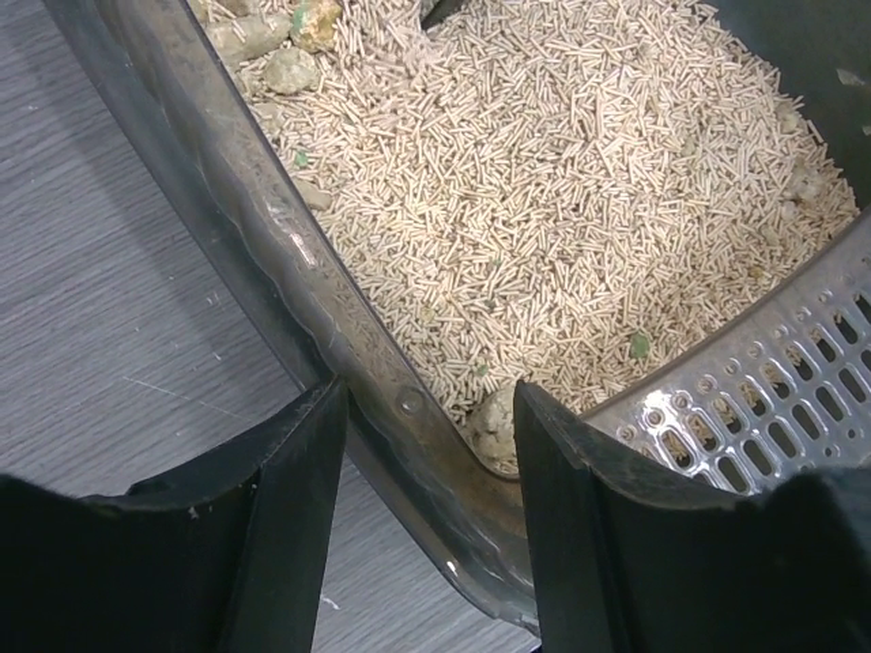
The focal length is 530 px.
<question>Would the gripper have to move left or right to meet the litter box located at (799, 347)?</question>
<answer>right</answer>
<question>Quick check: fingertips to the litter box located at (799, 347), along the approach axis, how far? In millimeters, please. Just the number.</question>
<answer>19</answer>
